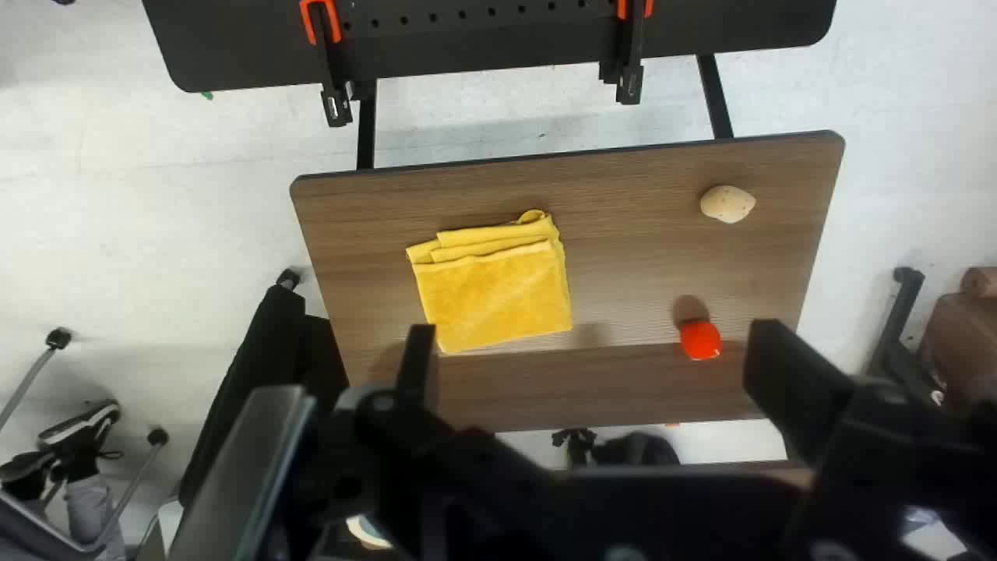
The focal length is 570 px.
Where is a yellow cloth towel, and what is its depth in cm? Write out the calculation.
Pixel: (489, 269)
Endpoints: (422, 300), (564, 266)
Size in pixels = sqrt((564 - 422)^2 + (300 - 266)^2) = 146 px
Physical size: about 18.6 cm
Depth = focal length * physical size / size in pixels = 570 * 18.6 / 146 = 72.6 cm
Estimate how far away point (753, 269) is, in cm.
71.6
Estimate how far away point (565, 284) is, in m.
0.71
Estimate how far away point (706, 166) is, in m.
0.64
